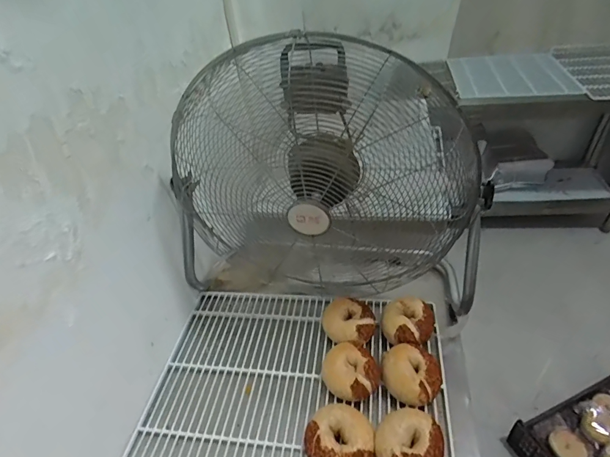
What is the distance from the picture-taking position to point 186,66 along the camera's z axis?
2.667 feet

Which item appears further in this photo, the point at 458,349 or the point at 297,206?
the point at 458,349

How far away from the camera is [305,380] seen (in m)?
0.74

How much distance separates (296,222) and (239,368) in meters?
0.33

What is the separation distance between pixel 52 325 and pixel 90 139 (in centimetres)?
26.7

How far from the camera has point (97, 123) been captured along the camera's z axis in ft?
1.90

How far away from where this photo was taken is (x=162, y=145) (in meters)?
0.74

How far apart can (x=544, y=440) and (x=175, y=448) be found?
3.703ft

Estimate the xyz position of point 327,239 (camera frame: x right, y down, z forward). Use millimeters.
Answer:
(59, 28, 1015)

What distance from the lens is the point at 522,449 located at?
118.7 centimetres

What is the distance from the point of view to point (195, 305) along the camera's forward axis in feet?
2.95

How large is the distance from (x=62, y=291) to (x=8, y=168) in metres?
0.18

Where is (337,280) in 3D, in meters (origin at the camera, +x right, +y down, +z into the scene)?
(0.076, 0.123, 0.911)

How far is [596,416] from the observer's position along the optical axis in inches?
47.12

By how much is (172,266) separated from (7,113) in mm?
428

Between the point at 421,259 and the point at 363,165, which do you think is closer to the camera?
the point at 363,165

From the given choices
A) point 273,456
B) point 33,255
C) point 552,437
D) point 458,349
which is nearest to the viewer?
point 33,255

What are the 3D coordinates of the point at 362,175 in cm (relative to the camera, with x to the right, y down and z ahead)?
(11.0, -10.2, 74.0)

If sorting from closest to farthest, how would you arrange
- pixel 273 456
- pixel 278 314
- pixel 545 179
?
pixel 273 456
pixel 278 314
pixel 545 179

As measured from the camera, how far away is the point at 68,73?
0.53 m

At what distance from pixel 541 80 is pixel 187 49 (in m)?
1.16

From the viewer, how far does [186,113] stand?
2.086ft
